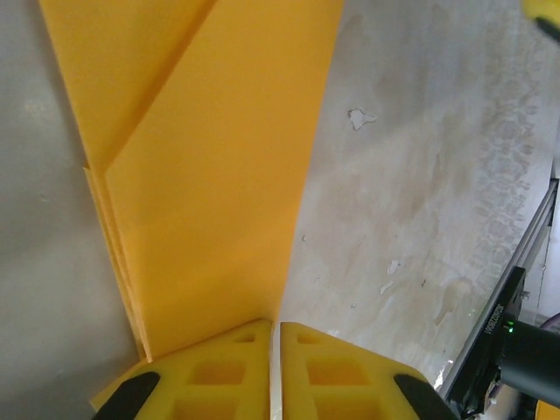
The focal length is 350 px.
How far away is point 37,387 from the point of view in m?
0.060

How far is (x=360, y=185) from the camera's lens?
0.401 ft

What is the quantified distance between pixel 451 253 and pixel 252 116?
183 mm

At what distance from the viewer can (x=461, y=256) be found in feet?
0.746

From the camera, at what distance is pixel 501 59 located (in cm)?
21.4

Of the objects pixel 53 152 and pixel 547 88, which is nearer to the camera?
pixel 53 152

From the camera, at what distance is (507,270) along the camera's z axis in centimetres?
36.2

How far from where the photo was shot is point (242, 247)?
3.31 inches

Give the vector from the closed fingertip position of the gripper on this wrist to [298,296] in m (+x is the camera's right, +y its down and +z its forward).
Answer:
(0.007, -0.008, 0.014)

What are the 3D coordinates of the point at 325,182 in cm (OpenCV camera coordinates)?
(1.6, -0.9, 10.7)

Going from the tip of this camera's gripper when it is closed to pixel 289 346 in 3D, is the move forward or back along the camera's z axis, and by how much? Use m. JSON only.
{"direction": "back", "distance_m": 0.019}

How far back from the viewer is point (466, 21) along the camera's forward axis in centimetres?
16.4

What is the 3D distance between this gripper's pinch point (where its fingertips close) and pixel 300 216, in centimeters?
3.5

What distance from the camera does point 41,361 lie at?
0.194ft

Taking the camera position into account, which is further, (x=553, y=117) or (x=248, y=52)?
(x=553, y=117)

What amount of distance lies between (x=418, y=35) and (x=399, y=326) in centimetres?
13.3

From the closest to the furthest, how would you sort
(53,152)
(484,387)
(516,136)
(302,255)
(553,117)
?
(53,152) → (302,255) → (516,136) → (484,387) → (553,117)

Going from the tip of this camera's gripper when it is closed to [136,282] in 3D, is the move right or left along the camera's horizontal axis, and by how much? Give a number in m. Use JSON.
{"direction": "left", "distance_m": 0.028}

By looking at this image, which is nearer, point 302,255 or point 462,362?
point 302,255

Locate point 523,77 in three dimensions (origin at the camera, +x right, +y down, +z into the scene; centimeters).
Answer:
(19.2, -10.4, 26.1)

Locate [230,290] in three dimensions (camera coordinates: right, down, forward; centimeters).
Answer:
(-1.1, 1.9, 8.4)

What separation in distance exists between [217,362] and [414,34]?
5.22 inches

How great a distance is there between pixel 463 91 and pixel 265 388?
18.0 centimetres

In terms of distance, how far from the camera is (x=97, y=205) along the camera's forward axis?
6.1 cm

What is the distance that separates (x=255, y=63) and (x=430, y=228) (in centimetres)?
14.1

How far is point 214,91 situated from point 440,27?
12.5cm

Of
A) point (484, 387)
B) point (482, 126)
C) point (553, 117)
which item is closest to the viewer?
point (482, 126)
